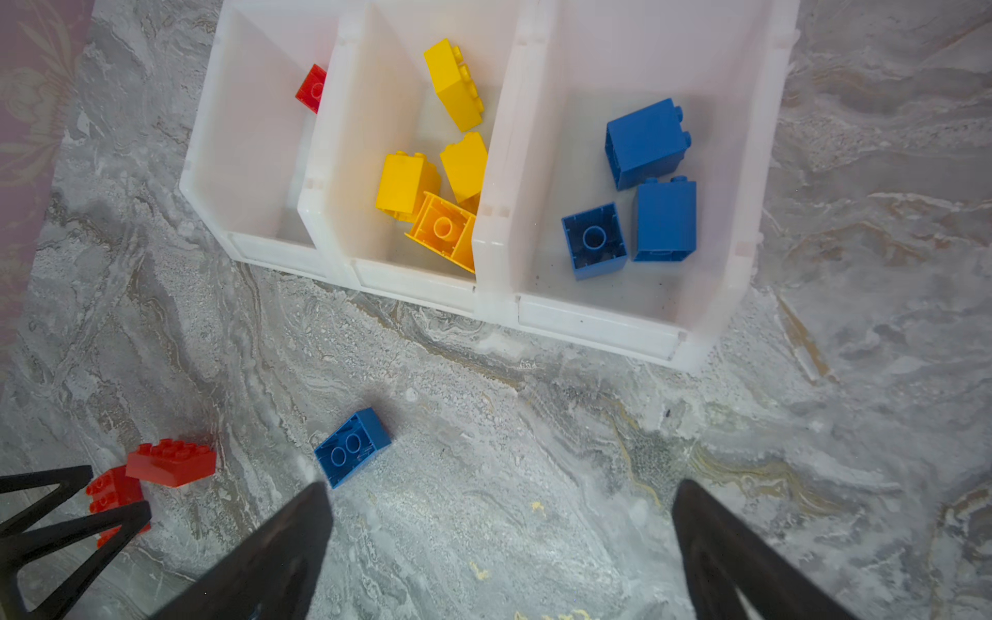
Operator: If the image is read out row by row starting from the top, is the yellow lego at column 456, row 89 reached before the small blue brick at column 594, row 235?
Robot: Yes.
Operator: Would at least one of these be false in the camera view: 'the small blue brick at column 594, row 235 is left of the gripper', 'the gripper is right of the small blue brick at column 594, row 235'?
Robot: Yes.
